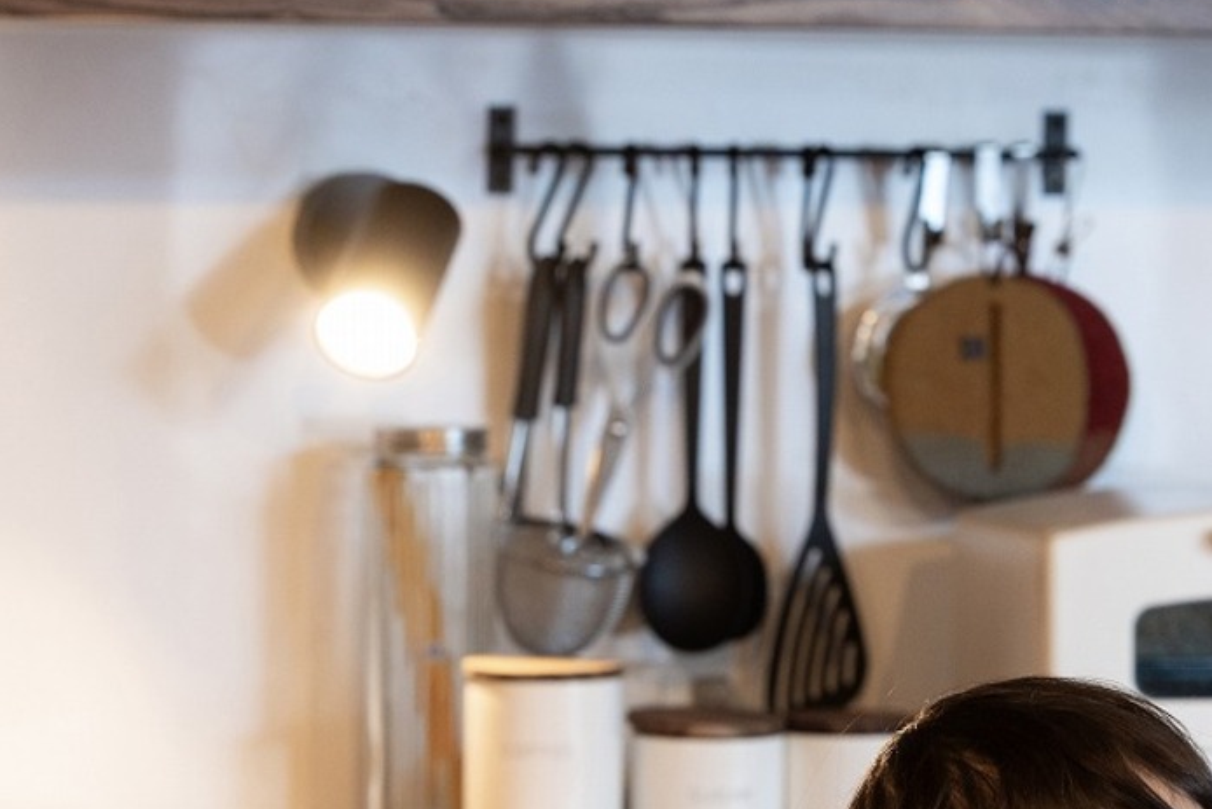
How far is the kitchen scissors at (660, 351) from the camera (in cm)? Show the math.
Opposite edges: (630, 152), (596, 529)
Actual span parallel to the image plane: about 31.1 cm
Span in the image = sqrt((630 - 596)^2 + (529 - 152)^2) = 379 px
Focal length: about 3490 px
Depth = focal length * actual span / span in the image = 3490 * 31.1 / 379 = 286.4 cm
